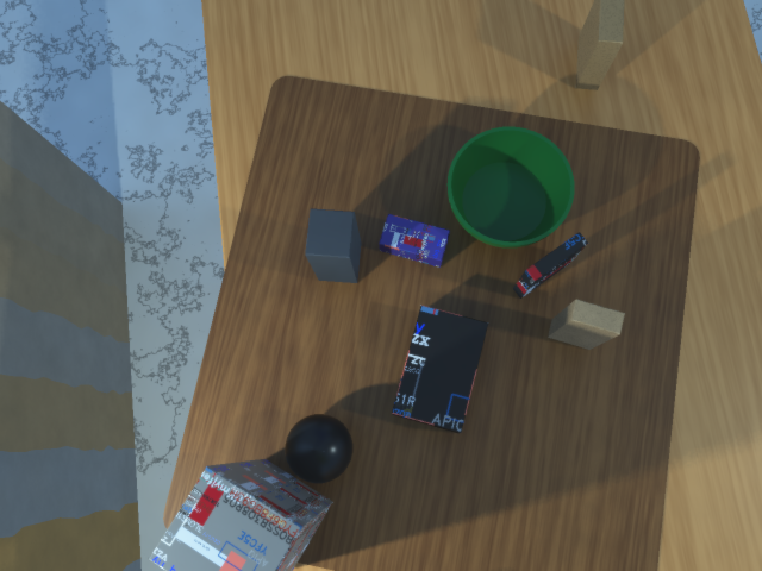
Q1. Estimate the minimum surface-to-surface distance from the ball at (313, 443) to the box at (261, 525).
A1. Roughly 0.2 in

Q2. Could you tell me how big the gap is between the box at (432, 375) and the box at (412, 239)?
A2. Roughly 1.8 in

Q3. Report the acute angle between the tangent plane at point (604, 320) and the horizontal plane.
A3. Roughly 0 deg

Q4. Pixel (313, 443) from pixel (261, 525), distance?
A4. Roughly 5.4 in

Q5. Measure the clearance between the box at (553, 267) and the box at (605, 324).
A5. Roughly 1.2 in

